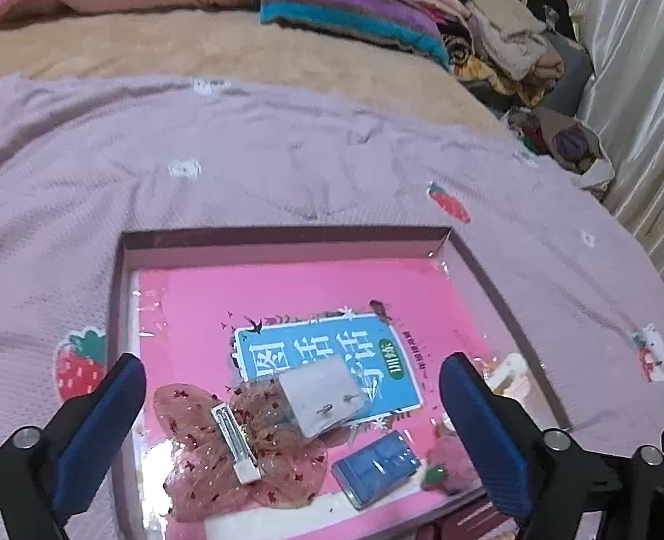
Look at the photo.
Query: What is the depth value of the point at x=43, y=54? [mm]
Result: 533 mm
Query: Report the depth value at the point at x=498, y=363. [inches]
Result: 12.2 in
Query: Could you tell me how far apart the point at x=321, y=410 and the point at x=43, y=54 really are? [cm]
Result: 84.0 cm
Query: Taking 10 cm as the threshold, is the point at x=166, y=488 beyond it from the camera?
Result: yes
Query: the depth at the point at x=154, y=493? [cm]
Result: 17.3 cm
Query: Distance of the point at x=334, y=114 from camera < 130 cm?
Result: yes
